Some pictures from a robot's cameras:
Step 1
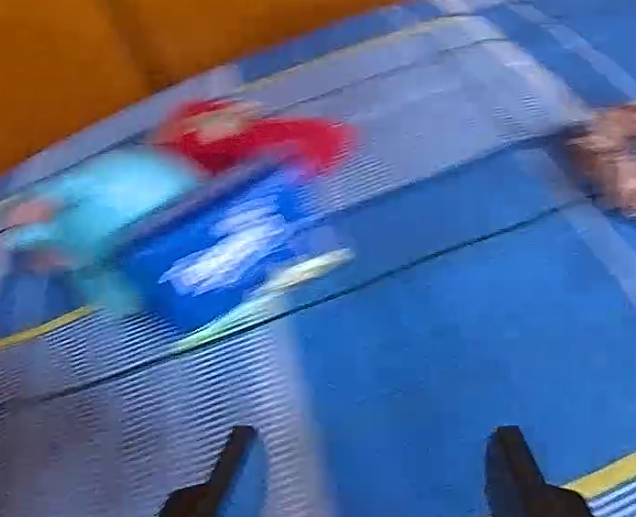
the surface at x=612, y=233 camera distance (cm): 19.9
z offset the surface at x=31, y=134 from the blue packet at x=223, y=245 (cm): 23.6
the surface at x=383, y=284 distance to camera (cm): 21.7
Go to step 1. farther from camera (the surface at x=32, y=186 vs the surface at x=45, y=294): surface at x=32, y=186
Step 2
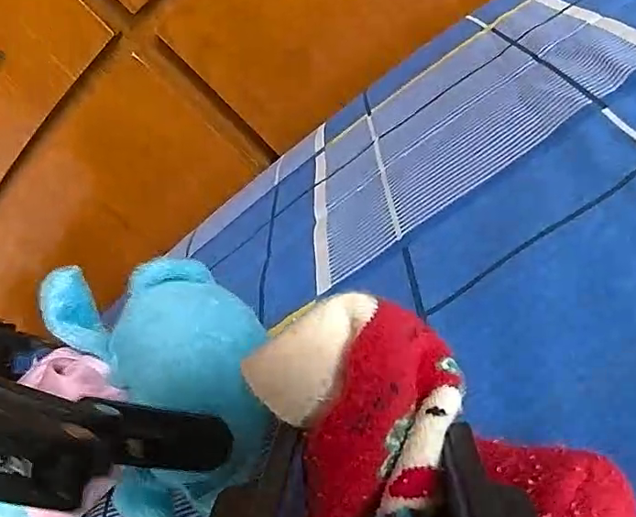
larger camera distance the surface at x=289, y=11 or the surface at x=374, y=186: surface at x=289, y=11
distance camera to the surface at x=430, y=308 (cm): 18.2
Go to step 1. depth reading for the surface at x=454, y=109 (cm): 28.5
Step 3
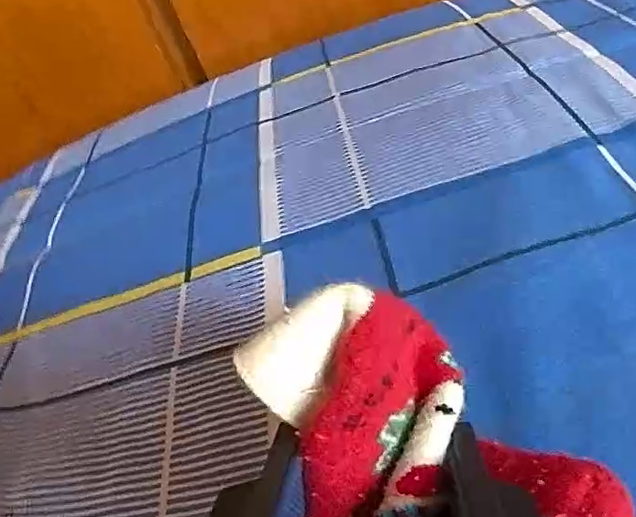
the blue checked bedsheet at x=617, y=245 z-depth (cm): 16.1
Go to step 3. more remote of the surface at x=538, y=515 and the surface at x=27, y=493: surface at x=27, y=493
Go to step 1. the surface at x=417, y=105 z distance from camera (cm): 29.8
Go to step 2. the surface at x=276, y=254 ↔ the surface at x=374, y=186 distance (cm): 6.7
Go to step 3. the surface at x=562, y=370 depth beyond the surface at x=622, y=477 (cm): 2.9
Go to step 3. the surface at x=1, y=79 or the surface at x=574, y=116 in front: surface at x=574, y=116
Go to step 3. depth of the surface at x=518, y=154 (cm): 21.3
